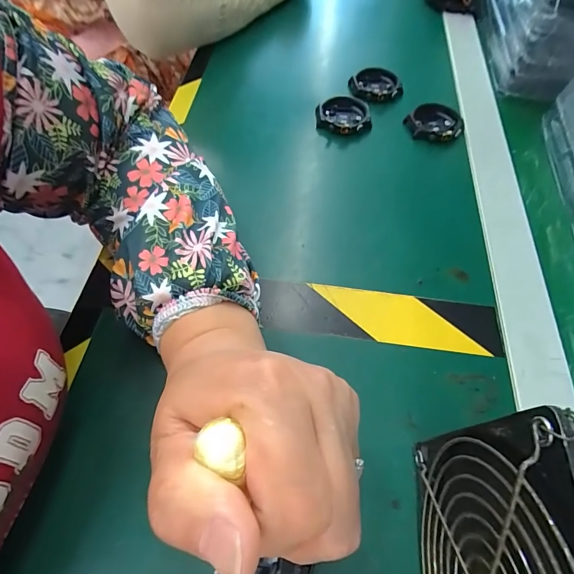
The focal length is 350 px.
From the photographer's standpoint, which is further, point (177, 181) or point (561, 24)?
point (561, 24)

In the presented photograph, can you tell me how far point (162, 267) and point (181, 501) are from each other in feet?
0.41

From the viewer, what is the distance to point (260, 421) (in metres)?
0.10

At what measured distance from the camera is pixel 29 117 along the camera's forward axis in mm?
171

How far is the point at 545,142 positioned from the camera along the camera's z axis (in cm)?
37.4

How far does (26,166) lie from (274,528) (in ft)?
0.66

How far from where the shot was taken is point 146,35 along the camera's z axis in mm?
367

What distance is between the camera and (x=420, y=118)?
14.29 inches

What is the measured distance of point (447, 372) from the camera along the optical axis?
0.763 feet

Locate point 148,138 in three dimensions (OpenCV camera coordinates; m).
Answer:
(-0.087, -0.092, 0.218)

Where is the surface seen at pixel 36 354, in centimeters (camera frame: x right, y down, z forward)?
(-12.1, 3.3, 16.9)

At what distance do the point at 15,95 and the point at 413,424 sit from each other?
278 millimetres

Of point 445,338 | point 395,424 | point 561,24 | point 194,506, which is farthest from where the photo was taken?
point 561,24

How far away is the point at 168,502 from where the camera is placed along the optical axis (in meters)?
0.09

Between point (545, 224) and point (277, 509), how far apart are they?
0.39 metres

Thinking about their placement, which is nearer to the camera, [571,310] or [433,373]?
[433,373]

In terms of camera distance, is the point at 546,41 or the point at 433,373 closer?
the point at 433,373

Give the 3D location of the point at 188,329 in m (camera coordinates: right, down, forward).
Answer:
(-0.048, 0.021, 0.170)

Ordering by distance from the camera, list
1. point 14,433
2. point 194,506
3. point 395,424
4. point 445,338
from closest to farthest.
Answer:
point 194,506 → point 14,433 → point 395,424 → point 445,338

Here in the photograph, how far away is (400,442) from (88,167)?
24.7 centimetres

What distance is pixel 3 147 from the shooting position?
0.559 ft

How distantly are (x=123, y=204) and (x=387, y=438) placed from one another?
213 millimetres

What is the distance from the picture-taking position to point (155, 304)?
0.595 ft
